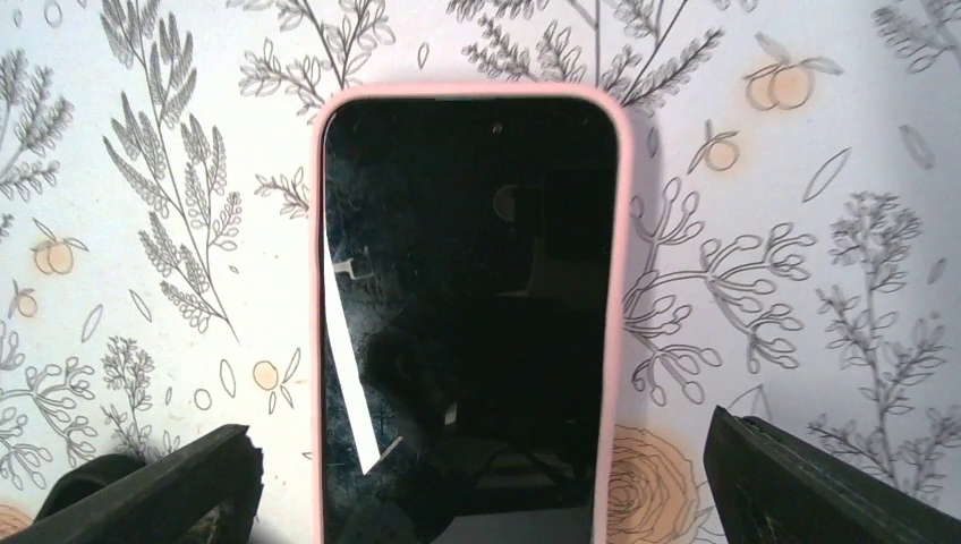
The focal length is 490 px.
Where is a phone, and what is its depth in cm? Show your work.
Location: (468, 240)
Endpoints: (317, 313), (620, 313)
Span in the image = 620 − 317 = 303 px
Physical span ≈ 7.8 cm
Depth = focal length × physical span ÷ span in the image = 490 × 7.8 ÷ 303 = 12.6 cm
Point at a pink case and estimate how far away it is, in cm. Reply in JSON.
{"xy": [382, 90], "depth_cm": 11.8}
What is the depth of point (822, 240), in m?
0.11
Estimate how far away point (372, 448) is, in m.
0.13
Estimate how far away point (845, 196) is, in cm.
11.0
